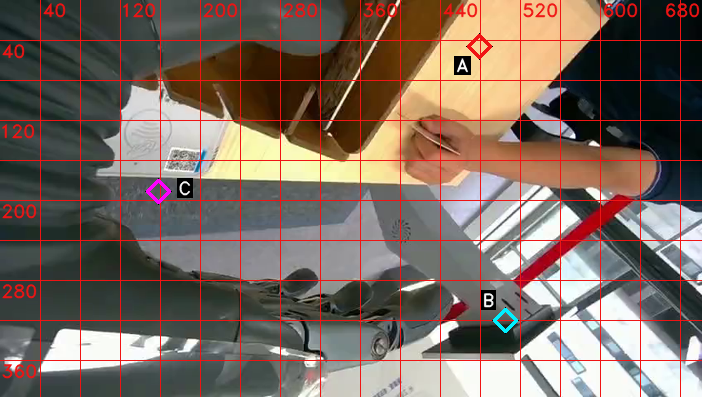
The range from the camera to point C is 1.259m.
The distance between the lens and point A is 0.368m.
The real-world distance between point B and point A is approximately 0.882m.
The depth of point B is 1.024m.
